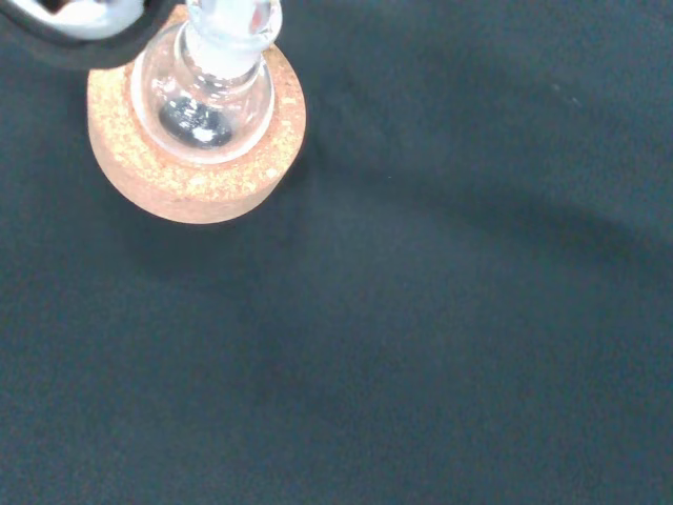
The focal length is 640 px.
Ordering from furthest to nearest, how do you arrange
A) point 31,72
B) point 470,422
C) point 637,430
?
point 637,430 > point 470,422 > point 31,72

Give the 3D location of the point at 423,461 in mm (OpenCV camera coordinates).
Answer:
(34, 83, 259)

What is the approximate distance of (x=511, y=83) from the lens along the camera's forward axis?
12.84 inches

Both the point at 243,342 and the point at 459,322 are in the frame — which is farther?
the point at 459,322

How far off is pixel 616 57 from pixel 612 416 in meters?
0.20

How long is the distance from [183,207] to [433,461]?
141 millimetres

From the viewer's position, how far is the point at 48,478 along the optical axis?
0.21 metres

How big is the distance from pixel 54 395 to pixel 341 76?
0.18 meters

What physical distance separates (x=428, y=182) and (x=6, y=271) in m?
0.17

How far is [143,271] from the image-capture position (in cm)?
24.1

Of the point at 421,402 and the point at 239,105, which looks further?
the point at 421,402

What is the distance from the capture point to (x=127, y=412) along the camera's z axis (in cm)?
22.7

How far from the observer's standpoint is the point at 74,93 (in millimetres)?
249

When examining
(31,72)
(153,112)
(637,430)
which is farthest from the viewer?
(637,430)

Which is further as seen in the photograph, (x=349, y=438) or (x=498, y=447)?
(x=498, y=447)

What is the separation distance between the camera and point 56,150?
0.24 metres

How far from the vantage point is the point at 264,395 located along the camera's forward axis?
24.4 centimetres

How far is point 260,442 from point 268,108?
0.12 m

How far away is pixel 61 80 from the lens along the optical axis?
0.25 meters

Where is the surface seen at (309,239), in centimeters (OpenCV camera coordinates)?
(-1.2, -0.6, 26.7)

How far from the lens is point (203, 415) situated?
9.25 inches

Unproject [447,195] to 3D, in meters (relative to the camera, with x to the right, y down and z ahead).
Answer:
(0.050, -0.027, 0.296)

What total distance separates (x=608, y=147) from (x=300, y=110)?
17.8 centimetres
